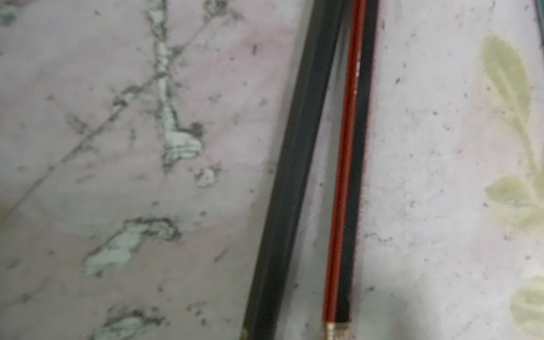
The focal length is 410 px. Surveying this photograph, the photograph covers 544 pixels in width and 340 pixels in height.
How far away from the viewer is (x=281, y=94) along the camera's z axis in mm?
100

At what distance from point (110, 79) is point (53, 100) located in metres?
0.011

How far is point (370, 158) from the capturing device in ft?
0.337

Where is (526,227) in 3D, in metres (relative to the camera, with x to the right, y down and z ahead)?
(0.074, 0.016, 0.107)

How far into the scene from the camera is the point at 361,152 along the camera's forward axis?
0.326ft

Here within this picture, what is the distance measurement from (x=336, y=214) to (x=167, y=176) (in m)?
0.038

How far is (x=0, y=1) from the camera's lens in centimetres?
9.6

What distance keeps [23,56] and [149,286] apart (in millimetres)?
49

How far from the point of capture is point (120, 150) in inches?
3.86

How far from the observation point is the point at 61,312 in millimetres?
98

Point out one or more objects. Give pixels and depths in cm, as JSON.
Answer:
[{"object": "plain black pencil", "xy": [293, 157], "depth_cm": 9.6}, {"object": "red-and-black striped pencil", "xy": [358, 119], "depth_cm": 9.9}, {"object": "bench", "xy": [441, 55], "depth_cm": 10.4}]

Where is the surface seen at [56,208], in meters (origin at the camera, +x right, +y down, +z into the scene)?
(-0.041, 0.007, 0.098)

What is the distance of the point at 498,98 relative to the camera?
0.105 m

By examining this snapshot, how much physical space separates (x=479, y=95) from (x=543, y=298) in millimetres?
61

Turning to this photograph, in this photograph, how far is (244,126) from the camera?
100 mm
